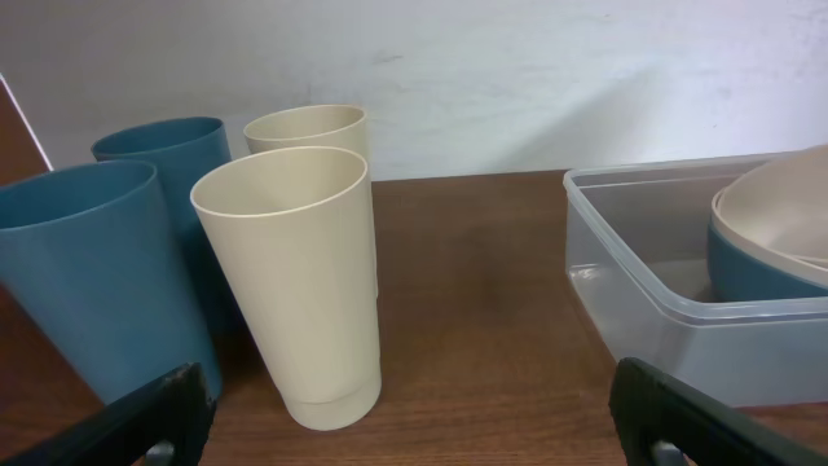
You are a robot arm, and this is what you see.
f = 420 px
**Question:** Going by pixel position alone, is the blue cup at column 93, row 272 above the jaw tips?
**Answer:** Yes.

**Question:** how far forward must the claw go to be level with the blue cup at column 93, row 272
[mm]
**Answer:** About 109 mm.

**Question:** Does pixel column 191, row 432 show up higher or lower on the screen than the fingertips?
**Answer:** Lower.

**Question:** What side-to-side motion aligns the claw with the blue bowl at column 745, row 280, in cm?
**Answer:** 23.2 cm right.

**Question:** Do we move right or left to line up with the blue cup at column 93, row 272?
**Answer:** Left.

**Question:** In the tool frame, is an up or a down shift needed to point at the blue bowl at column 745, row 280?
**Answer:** Down.

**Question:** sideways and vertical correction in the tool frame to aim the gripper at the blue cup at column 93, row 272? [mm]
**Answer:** 162 mm left; 38 mm down.

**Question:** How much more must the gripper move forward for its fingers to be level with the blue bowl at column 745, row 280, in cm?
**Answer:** About 17.7 cm.

